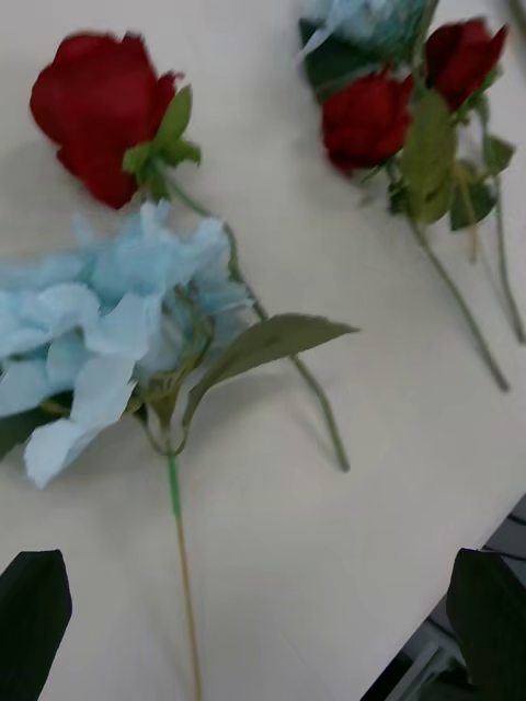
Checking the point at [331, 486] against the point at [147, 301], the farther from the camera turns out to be the point at [331, 486].
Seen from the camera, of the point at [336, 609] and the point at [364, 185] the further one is the point at [364, 185].
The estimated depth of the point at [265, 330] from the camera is 21.9 cm.
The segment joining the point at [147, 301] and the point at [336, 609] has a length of 26.1 cm.
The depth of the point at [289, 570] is 28.9 cm.
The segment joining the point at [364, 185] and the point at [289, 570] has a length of 31.6 cm.
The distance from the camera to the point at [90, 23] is 28.9 cm.
